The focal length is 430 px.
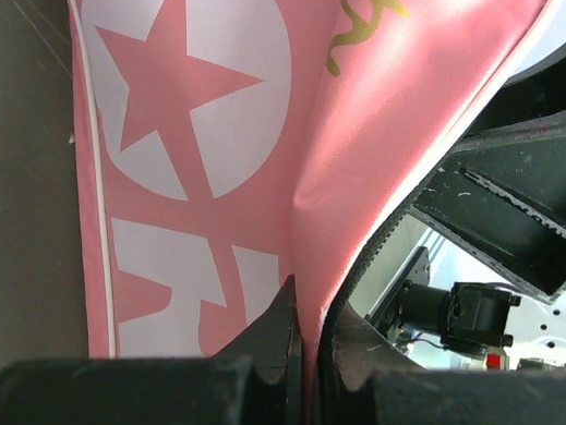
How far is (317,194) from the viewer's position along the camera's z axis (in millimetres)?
98

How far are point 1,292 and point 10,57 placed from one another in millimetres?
104

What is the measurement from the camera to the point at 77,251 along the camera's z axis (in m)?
0.23

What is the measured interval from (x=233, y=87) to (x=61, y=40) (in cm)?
10.1

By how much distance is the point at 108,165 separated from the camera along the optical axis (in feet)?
0.68

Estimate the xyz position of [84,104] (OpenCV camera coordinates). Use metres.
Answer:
(-0.094, -0.051, 0.210)

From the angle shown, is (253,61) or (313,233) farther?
(253,61)

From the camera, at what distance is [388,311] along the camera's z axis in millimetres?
545

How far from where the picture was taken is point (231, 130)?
0.17m

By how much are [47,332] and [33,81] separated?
0.396 feet

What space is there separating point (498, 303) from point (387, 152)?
1.523ft

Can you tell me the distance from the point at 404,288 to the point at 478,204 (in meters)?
0.45

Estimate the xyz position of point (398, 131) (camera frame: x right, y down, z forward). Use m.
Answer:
(0.025, -0.018, 0.092)

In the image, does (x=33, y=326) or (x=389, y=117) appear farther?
(x=33, y=326)

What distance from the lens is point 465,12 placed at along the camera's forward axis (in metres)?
0.09

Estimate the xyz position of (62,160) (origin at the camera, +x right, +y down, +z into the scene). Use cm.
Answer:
(-10.7, -2.5, 21.4)

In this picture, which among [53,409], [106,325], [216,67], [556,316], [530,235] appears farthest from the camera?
[556,316]

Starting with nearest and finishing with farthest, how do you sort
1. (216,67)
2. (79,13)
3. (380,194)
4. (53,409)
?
(53,409) < (380,194) < (216,67) < (79,13)

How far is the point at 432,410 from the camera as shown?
3.0cm

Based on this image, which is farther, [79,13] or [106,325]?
[106,325]

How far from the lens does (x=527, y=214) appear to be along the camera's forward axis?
0.14m

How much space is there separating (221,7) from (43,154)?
11.2 cm

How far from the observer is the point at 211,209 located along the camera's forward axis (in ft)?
0.59
